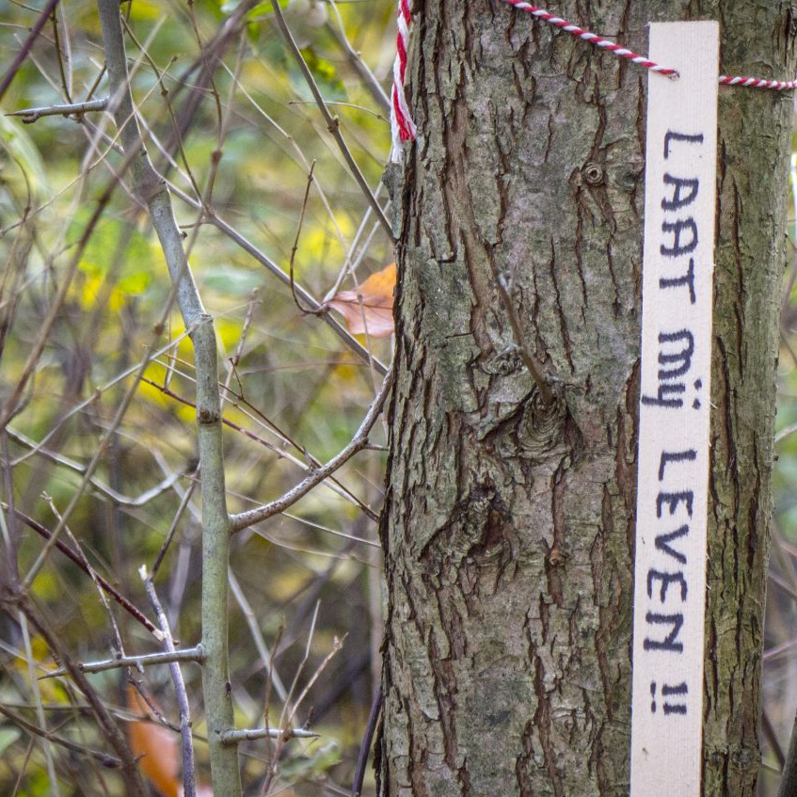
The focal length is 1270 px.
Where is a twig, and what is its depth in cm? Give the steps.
Location: (318, 470)
Edges: (230, 530), (393, 375)
Apparent size = √((393 - 230)² + (530 - 375)²) = 225 px
Physical size ≈ 9.2 cm
Depth = focal length · physical size / apparent size = 1270 · 9.2 / 225 = 51.9 cm
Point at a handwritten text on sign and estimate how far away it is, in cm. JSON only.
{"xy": [674, 417], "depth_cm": 44.6}
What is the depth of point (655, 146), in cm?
43.9
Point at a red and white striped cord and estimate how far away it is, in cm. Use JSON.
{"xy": [531, 10], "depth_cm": 43.5}
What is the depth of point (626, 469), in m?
0.447
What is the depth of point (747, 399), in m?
0.465
